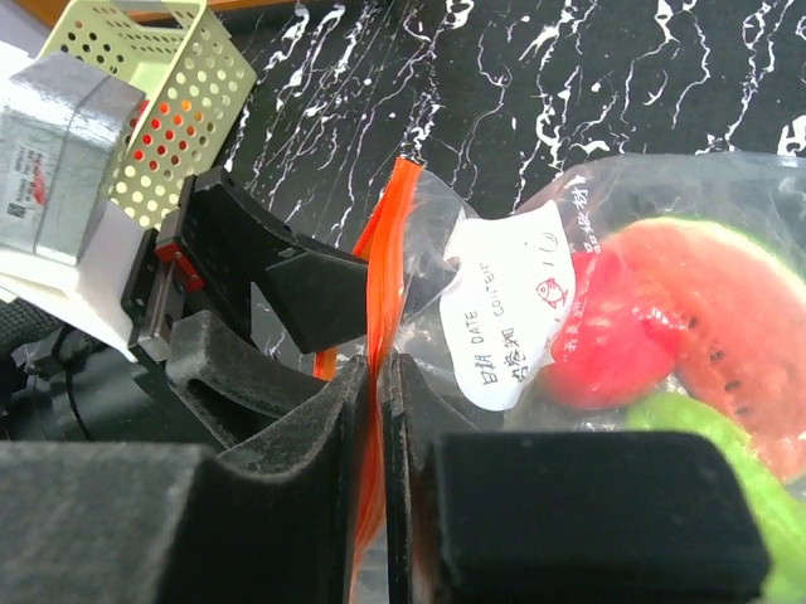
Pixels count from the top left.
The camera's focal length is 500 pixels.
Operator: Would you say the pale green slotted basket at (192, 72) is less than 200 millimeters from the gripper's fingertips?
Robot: No
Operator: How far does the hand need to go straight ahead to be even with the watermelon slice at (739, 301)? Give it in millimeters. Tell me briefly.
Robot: Something like 47 millimeters.
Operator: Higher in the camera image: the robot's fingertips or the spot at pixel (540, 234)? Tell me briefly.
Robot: The spot at pixel (540, 234) is higher in the camera image.
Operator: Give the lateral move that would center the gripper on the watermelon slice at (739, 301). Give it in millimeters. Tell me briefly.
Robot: 149 millimeters right, roughly.
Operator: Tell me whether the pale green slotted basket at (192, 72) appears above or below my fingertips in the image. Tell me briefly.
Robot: The pale green slotted basket at (192, 72) appears above the fingertips in the image.
